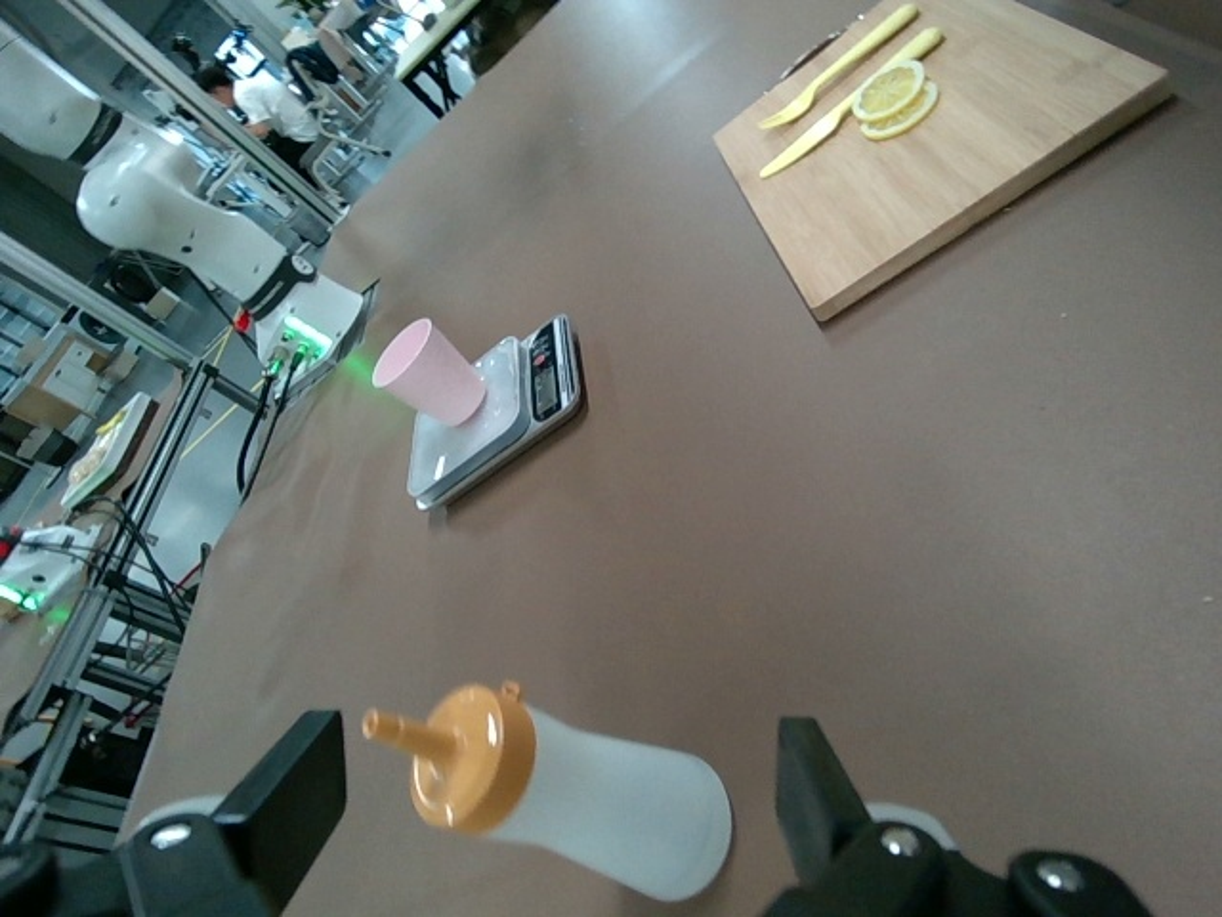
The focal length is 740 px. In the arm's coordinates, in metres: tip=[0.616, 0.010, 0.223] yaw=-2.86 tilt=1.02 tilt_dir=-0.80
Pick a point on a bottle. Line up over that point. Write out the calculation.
Bottle: at (638, 812)
Going straight down, the gripper lands at: (931, 899)
Offset right in the image: about -0.095 m
Offset up in the image: about 0.037 m
Image right, in the arm's axes = (cos(yaw), sin(yaw)) = (cos(-2.86), sin(-2.86)) = (-0.961, -0.278)
Image up, in the arm's axes = (-sin(yaw), cos(yaw)) = (0.278, -0.961)
Move = offset right * image right + offset up * image up = -0.095 * (-0.961, -0.278) + 0.037 * (0.278, -0.961) = (0.102, -0.009) m
Goal = tip + move = (0.616, 0.010) + (0.102, -0.009) = (0.718, 0.001) m
Distance to move = sqrt(0.102^2 + (-0.009)^2) = 0.102 m
Already lined up (within 0.02 m)? 0.102 >= 0.02, so no
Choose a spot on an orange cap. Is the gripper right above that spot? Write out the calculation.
Orange cap: at (472, 749)
Going straight down, the gripper lands at: (931, 899)
Offset right in the image: about -0.094 m
Offset up in the image: about 0.035 m
Image right, in the arm's axes = (cos(yaw), sin(yaw)) = (cos(-2.86), sin(-2.86)) = (-0.961, -0.278)
Image up, in the arm's axes = (-sin(yaw), cos(yaw)) = (0.278, -0.961)
Move = offset right * image right + offset up * image up = -0.094 * (-0.961, -0.278) + 0.035 * (0.278, -0.961) = (0.100, -0.008) m
Goal = tip + move = (0.616, 0.010) + (0.100, -0.008) = (0.716, 0.002) m
Distance to move = sqrt(0.100^2 + (-0.008)^2) = 0.100 m
Lined up (within 0.02 m)? 0.100 >= 0.02, so no
